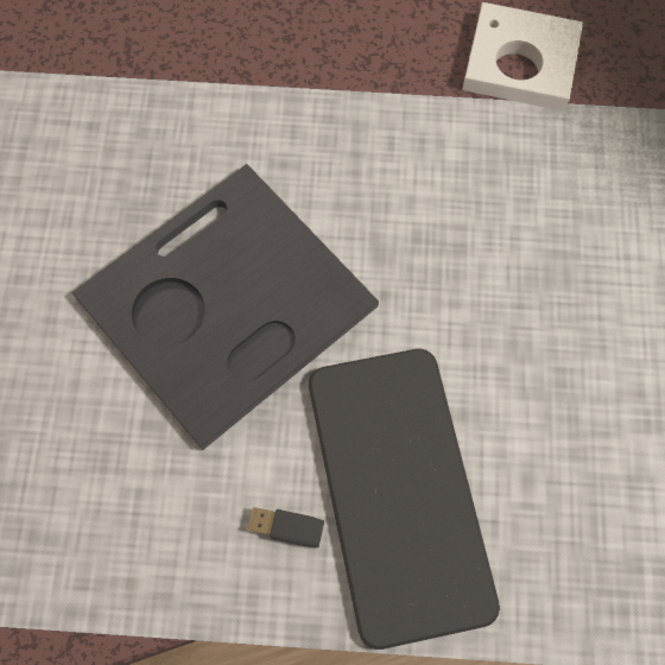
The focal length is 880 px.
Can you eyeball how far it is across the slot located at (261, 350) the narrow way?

22mm.

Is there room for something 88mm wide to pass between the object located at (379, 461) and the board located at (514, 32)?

Yes.

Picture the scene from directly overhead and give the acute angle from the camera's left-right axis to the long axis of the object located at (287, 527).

12°.

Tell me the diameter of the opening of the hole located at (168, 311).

41mm.

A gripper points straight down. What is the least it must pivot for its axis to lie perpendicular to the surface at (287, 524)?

0°.

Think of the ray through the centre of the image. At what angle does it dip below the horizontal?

70°.

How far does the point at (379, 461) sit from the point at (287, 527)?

59mm.

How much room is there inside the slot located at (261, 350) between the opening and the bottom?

4mm.

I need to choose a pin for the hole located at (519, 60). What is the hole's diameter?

30mm.

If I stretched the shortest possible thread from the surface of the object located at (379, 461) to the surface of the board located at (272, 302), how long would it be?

7mm.

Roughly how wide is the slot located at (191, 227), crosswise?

11mm.

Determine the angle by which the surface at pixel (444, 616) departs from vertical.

90°.

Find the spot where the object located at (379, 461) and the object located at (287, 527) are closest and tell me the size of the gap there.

6mm.

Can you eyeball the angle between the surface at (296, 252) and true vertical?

90°.

